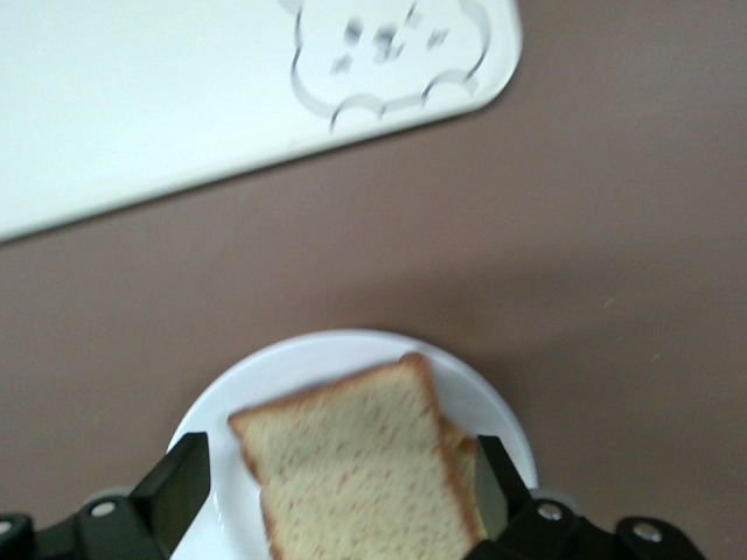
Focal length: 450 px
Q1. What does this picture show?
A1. A black gripper is over sliced bread on a white plate, on a brown surface near a white board with a cartoon animal face.

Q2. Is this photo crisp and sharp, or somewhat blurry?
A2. Somewhat blurry

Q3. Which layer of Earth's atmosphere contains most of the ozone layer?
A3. The stratosphere contains most of the ozone layer.

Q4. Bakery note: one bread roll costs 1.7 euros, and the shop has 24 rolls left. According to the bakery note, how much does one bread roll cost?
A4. One bread roll costs 1.7 euros.

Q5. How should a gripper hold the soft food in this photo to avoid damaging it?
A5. Gently, with a light squeeze

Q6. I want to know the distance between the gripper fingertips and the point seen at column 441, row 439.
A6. About 88mm.

